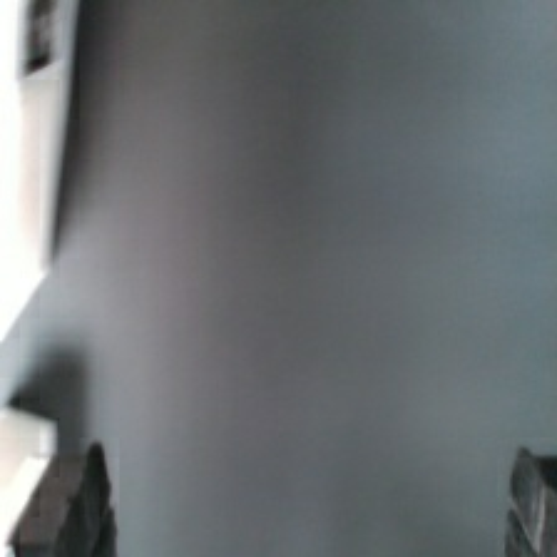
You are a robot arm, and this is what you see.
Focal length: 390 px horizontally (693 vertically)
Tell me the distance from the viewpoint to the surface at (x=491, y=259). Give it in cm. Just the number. 17.1
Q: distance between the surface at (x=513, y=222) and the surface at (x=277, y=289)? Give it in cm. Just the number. 10.2
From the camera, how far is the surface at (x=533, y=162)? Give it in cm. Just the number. 16.2
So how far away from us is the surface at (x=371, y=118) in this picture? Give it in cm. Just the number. 15.8
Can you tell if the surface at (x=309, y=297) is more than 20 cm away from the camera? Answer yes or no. no
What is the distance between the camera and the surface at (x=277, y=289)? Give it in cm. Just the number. 17.3
